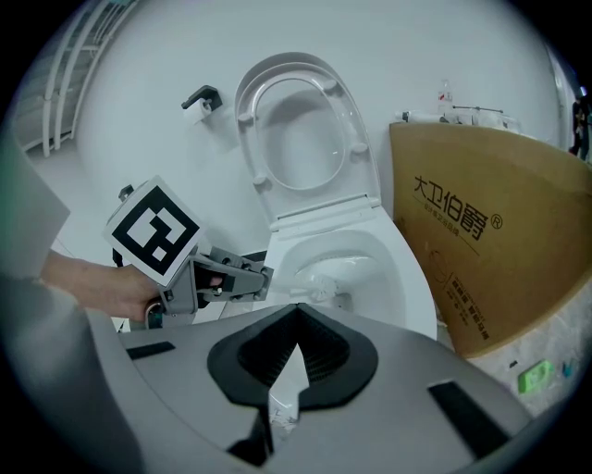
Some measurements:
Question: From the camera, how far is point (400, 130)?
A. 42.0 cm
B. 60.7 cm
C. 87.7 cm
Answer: A.

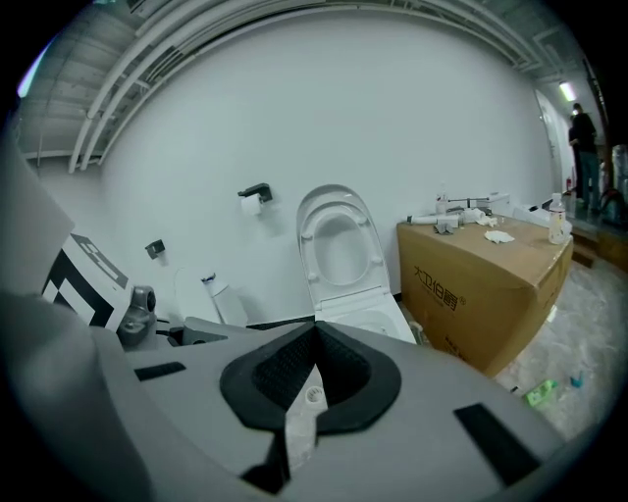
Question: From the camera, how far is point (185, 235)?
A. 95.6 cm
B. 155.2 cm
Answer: A.

